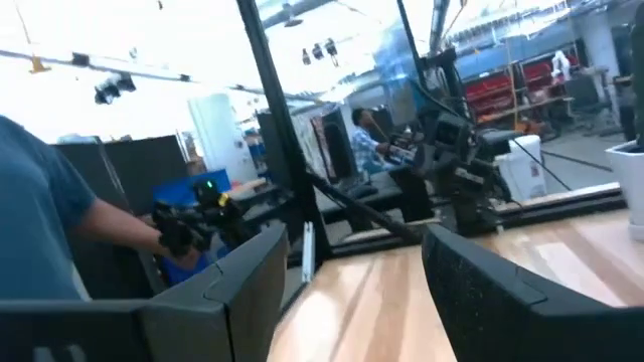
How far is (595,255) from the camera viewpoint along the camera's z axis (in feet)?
1.592

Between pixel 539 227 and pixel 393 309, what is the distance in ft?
1.181

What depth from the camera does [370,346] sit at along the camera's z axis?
0.433 meters

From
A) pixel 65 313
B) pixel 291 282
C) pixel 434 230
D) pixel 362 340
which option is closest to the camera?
pixel 65 313

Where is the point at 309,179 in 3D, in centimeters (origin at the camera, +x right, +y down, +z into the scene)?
(-3.3, -0.7, 77.2)

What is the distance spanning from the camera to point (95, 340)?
1.36 inches

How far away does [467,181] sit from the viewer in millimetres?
580

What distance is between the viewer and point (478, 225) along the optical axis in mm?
678

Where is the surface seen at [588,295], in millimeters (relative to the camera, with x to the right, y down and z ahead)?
(330, 141, 401)

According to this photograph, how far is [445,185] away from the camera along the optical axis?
0.606 metres

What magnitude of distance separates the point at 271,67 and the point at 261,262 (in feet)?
2.424

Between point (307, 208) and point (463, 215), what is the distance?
345 mm

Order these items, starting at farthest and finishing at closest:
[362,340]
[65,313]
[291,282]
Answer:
[291,282] > [362,340] > [65,313]

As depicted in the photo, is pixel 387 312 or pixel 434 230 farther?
pixel 387 312

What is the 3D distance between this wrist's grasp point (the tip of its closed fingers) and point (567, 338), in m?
0.066

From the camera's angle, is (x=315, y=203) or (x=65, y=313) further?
(x=315, y=203)

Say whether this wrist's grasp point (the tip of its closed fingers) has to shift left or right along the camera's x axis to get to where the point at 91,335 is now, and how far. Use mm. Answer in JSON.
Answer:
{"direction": "left", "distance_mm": 35}

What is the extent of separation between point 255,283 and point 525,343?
54 millimetres

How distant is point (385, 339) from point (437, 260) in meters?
0.399

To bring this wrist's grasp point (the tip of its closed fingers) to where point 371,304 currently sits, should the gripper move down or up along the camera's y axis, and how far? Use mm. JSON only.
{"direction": "down", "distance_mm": 185}

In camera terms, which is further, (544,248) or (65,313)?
(544,248)

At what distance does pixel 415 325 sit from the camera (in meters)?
0.449

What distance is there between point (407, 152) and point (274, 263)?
546mm

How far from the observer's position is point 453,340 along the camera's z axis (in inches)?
3.32

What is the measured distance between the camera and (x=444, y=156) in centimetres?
57.6

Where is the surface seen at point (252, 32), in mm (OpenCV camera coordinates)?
(-164, -344, 744)

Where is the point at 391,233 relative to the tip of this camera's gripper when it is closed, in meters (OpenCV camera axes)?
(0.152, 0.103, 0.662)
